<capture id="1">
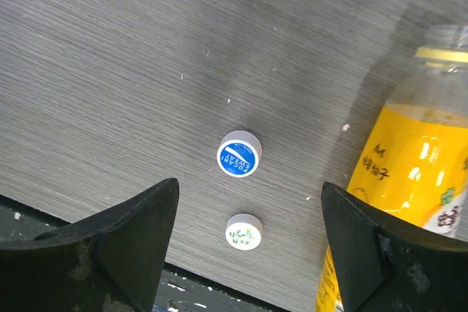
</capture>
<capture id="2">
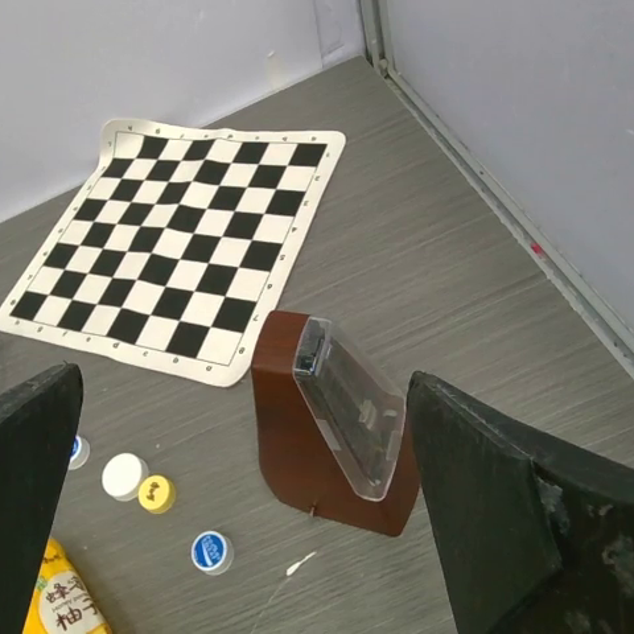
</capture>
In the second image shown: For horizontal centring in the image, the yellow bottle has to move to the right.
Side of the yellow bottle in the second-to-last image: right.
